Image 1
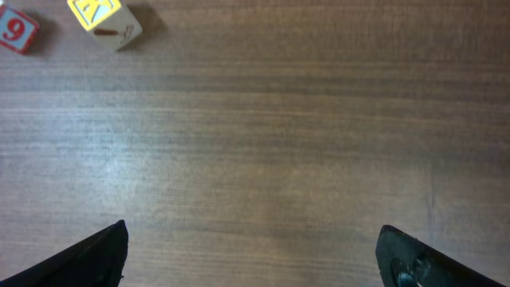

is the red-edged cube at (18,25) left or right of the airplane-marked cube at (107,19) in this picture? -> Left
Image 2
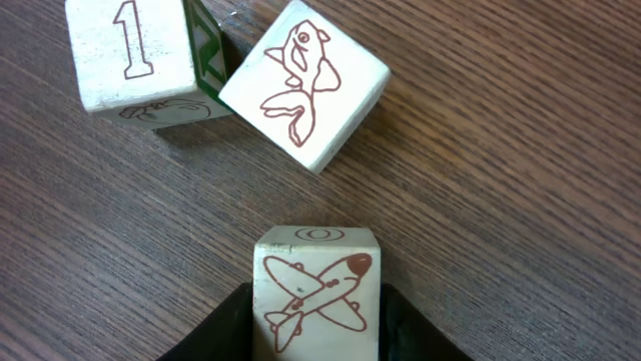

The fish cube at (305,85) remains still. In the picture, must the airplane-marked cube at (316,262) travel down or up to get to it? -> Up
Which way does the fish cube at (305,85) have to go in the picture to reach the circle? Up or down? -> Down
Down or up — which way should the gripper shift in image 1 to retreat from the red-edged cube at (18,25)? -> Down
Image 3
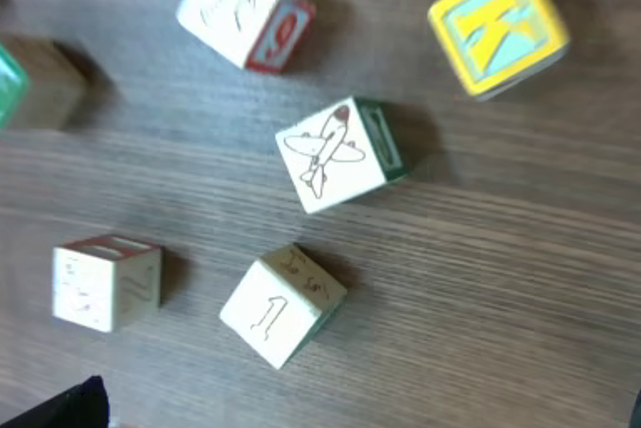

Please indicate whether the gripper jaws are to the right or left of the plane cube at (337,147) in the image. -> Right
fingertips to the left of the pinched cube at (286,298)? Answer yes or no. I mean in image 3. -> No
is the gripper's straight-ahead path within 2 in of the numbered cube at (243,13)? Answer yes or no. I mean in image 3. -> No
